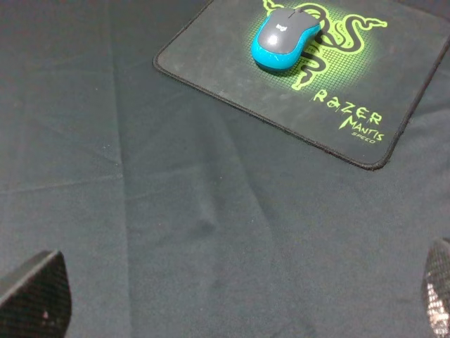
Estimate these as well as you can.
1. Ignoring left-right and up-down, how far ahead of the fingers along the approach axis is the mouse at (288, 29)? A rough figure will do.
37 centimetres.
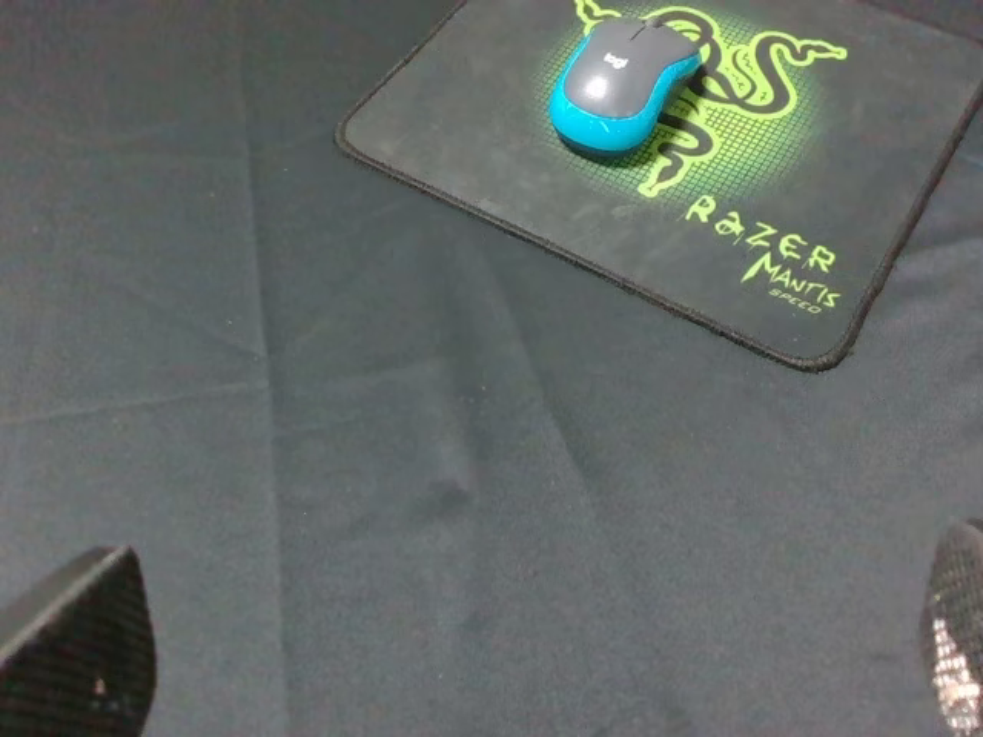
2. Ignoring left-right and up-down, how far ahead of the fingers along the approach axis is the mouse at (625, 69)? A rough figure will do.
36 centimetres.
